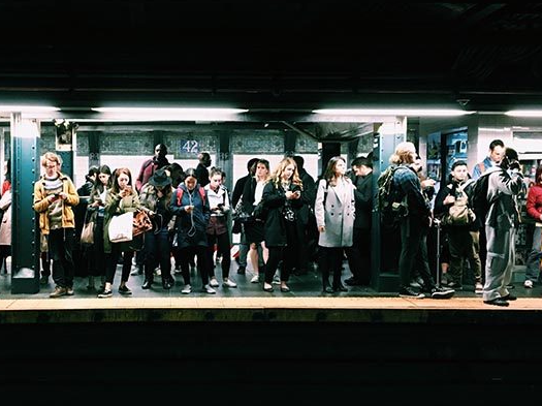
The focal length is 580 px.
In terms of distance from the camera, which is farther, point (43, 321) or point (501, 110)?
point (501, 110)

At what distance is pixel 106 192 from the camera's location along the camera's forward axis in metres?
7.77

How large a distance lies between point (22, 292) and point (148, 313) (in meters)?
2.36

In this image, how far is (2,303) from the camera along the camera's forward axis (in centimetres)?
699

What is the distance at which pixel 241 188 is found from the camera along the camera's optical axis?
9.56 m

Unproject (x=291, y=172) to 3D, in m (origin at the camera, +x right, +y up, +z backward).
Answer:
(0.28, 0.42, -7.92)

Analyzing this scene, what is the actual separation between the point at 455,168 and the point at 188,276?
13.2ft

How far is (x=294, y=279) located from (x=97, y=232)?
3.16 m

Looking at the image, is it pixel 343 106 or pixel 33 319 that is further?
pixel 343 106

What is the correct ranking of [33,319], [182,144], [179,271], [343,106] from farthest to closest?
[182,144]
[179,271]
[343,106]
[33,319]

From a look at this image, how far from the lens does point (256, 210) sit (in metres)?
8.00

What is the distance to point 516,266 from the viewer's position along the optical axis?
32.9 feet

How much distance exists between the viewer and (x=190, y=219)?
7830mm

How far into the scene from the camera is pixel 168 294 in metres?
7.73

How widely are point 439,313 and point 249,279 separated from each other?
331 centimetres

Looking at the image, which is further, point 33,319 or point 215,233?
point 215,233

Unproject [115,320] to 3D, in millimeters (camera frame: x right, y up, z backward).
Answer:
(-1769, -1335, -6594)

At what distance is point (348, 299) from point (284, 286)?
1016 mm

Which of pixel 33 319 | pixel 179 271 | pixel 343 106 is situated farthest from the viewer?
pixel 179 271

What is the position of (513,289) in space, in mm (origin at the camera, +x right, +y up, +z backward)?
(3507, -1253, -8453)

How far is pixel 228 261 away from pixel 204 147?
569cm

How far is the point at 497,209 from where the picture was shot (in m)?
7.29

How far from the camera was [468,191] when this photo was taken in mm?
7743
